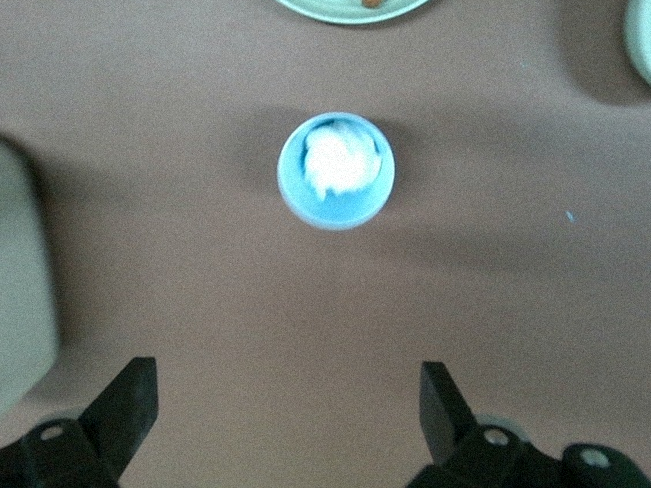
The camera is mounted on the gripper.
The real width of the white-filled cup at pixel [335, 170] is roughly 0.082 metres.
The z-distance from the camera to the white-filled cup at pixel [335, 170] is 0.338 metres.
